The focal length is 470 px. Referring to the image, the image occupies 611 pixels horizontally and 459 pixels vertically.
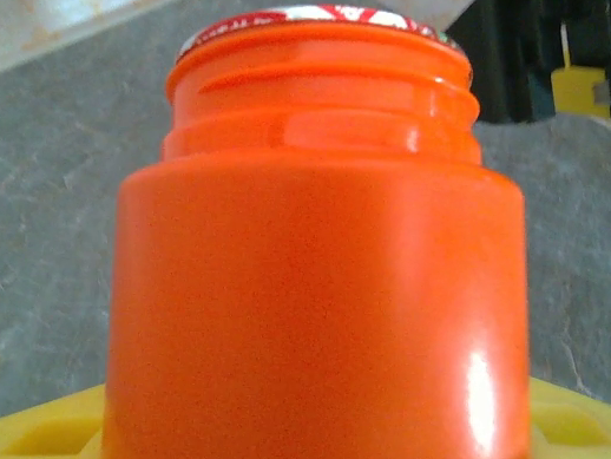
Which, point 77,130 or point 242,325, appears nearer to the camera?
point 242,325

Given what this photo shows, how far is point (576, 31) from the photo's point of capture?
0.191 meters

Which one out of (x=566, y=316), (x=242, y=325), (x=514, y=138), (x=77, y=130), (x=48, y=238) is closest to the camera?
(x=242, y=325)

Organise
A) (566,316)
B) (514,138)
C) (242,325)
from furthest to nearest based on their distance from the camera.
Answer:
(514,138), (566,316), (242,325)

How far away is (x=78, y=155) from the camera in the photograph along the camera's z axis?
0.393m

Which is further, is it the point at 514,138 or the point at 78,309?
the point at 514,138

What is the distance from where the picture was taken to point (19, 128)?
1.314ft

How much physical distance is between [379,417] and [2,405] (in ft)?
1.010

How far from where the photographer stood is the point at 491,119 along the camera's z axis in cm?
20.6

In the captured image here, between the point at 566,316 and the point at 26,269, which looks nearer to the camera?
the point at 26,269

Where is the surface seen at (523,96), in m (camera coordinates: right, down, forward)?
(0.094, -0.058, 0.197)

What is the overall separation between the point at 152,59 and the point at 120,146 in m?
0.130

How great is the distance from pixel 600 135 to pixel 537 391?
567mm

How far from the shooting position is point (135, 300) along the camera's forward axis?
5.6 cm

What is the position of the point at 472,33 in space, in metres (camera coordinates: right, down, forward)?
(0.076, -0.089, 0.205)

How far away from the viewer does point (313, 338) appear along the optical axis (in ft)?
0.160

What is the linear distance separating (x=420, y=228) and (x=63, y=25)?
578 mm

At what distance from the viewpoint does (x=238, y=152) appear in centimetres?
5.2

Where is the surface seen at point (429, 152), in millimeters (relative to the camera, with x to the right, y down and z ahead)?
(15, -9, 55)

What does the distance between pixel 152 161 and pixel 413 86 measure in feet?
1.244

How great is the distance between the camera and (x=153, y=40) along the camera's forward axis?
0.499 metres

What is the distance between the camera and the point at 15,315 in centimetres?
30.9

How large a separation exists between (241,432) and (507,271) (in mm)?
36
